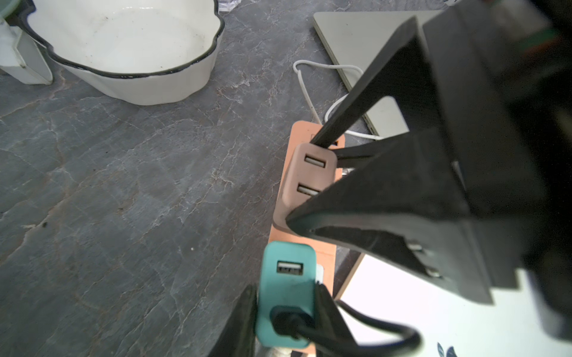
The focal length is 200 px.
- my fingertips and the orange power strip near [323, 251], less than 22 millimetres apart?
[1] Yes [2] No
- 2
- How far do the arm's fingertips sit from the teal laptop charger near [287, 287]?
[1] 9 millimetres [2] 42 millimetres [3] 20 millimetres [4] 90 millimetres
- 1
